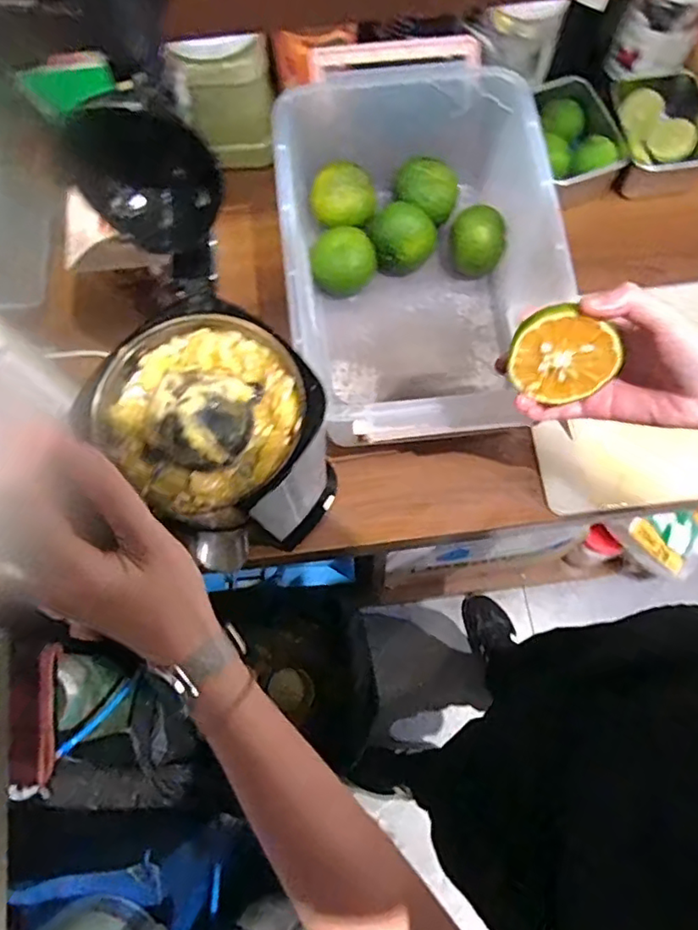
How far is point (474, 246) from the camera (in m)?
0.640
